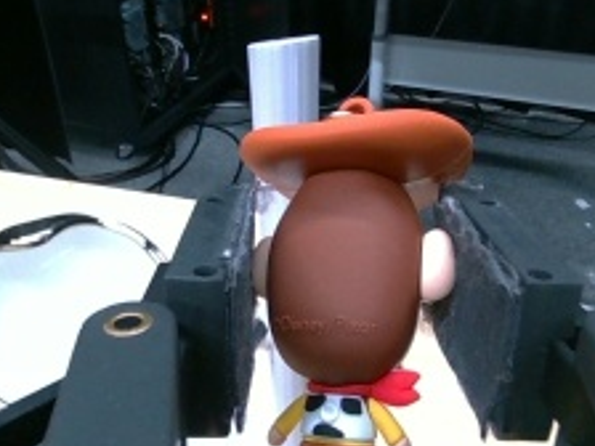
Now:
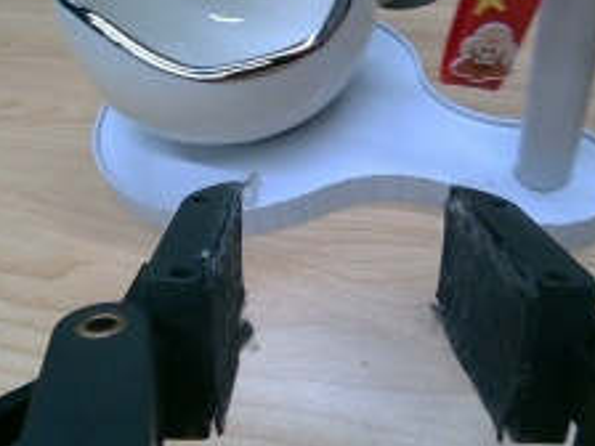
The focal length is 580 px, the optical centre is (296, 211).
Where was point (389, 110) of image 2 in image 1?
hidden
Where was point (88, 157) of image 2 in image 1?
out of view
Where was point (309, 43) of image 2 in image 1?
hidden
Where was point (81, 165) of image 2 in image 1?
out of view
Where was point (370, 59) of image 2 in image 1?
hidden
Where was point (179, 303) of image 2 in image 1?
on the gripper
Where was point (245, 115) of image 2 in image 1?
hidden
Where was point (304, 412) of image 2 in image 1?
out of view
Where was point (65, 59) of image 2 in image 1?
out of view
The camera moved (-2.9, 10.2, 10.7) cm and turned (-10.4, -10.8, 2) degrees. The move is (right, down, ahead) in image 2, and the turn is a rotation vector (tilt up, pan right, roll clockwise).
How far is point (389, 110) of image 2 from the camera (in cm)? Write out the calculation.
Match in image 1: hidden, so can't triangulate
Depth ≈ 26.4 cm
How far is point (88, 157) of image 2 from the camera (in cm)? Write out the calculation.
Match in image 1: out of view, so can't triangulate
Depth ≈ 30.4 cm
